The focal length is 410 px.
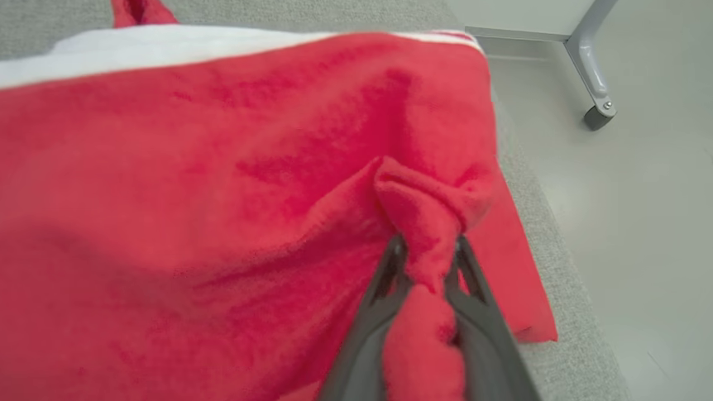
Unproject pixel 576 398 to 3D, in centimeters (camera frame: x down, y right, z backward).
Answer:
(10.1, 11.1, -19.0)

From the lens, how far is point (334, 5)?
29.1 cm

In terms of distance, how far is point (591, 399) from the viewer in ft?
0.63

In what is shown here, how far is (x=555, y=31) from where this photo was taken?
2.539 ft

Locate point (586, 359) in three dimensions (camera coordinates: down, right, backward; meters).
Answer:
(0.086, 0.123, -0.201)

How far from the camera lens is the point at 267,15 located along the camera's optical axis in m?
0.27

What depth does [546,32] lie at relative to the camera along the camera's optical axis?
0.77 meters

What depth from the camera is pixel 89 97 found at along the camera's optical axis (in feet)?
0.52

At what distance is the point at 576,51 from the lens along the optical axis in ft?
2.62

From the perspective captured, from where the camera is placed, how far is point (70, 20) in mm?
230

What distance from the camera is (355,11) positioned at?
29.3 cm

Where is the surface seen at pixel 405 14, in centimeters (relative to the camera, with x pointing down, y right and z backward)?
(-14.0, 3.7, -30.7)
